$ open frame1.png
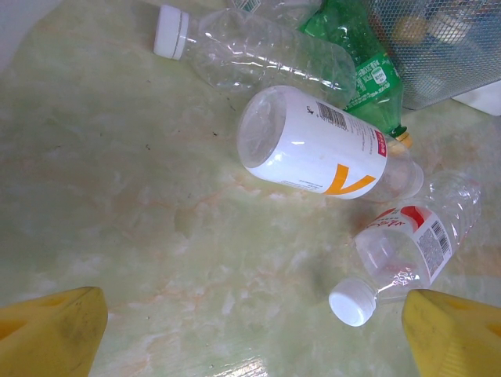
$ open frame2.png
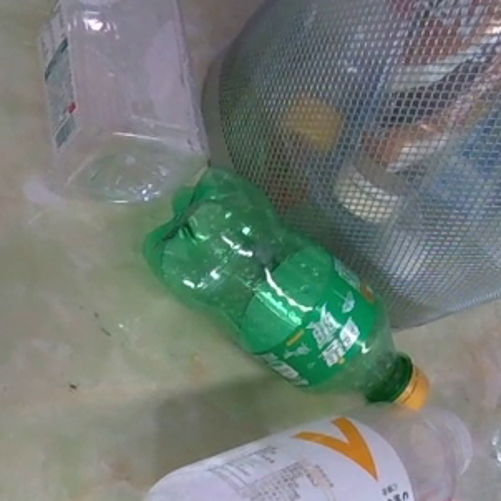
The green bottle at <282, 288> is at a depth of 28 cm.
